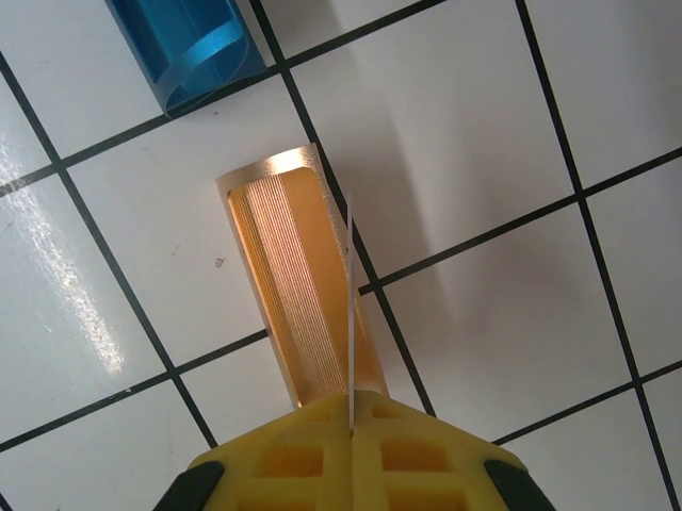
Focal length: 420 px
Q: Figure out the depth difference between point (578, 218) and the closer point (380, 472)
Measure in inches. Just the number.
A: 5.1
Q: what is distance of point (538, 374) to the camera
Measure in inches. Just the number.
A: 8.0
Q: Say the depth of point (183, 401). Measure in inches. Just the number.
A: 7.6
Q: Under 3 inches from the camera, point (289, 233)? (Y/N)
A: N
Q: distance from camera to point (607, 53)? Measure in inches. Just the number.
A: 7.0
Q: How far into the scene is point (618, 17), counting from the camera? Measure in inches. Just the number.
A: 6.9
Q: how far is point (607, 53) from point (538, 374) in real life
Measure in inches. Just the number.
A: 5.8
